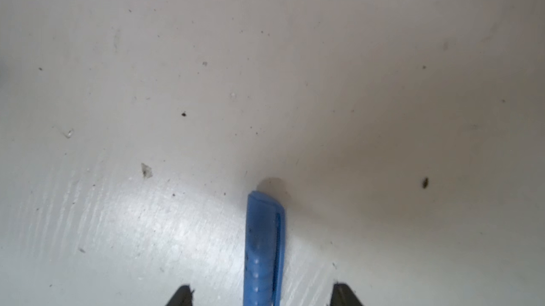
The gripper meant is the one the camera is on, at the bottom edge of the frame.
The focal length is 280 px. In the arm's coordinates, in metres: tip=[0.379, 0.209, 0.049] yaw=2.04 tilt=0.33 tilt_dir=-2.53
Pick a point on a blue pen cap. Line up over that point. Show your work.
Blue pen cap: pixel (265, 211)
Going straight down, the gripper lands at: (261, 262)
Gap right in the picture ~ 0.001 m
Gap up in the picture ~ 0.018 m
Picture right, in the arm's axes = (cos(yaw), sin(yaw)) = (cos(2.04), sin(2.04)) = (-0.452, 0.892)
Picture up, in the arm's axes = (-sin(yaw), cos(yaw)) = (-0.892, -0.452)
Move = gap right * picture right + gap up * picture up = 0.001 * (-0.452, 0.892) + 0.018 * (-0.892, -0.452) = (-0.017, -0.007) m
New position = tip + move = (0.379, 0.209) + (-0.017, -0.007) = (0.362, 0.202) m
Length of the move = sqrt((-0.017)**2 + (-0.007)**2) = 0.018 m
Lined up to begin with (within 0.02 m)? 0.018 < 0.02, so yes
